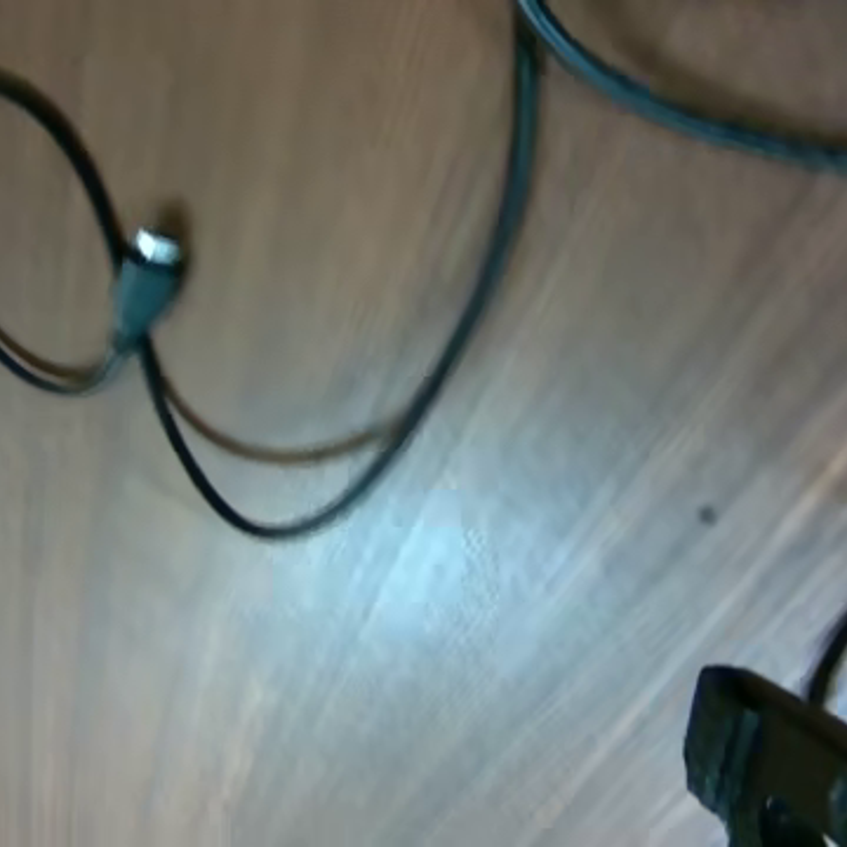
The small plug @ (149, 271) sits 8.1 in from the gripper's fingertips.
